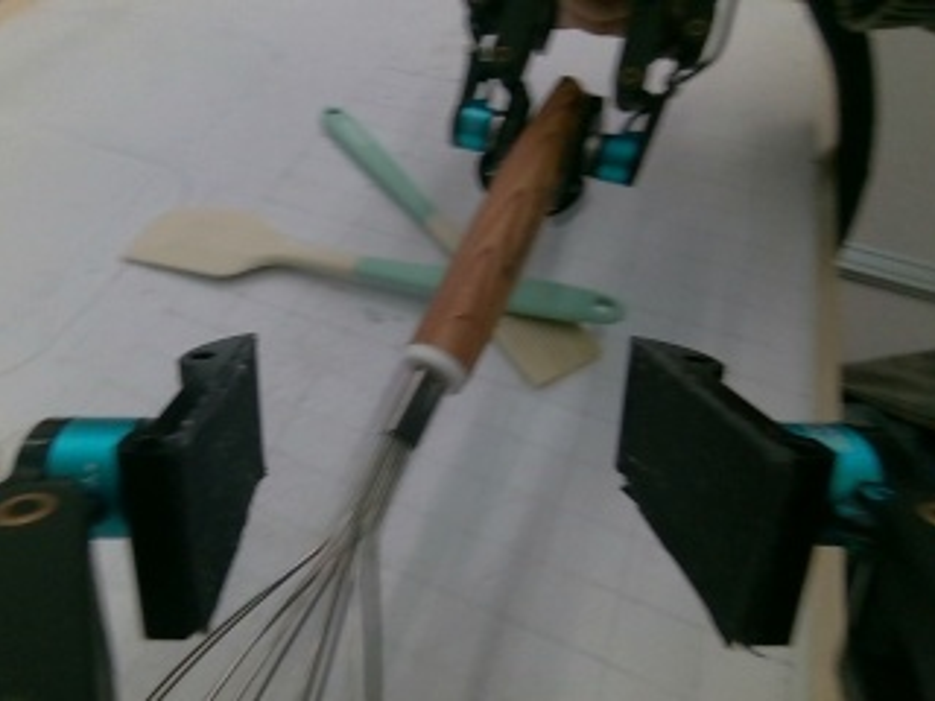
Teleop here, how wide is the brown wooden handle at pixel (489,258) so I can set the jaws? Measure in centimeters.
Approx. 1.6 cm
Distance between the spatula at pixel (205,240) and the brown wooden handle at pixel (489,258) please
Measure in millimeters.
Approx. 150 mm
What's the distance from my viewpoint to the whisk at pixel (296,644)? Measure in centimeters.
Approx. 17.8 cm
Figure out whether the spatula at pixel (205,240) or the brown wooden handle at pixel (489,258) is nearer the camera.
The brown wooden handle
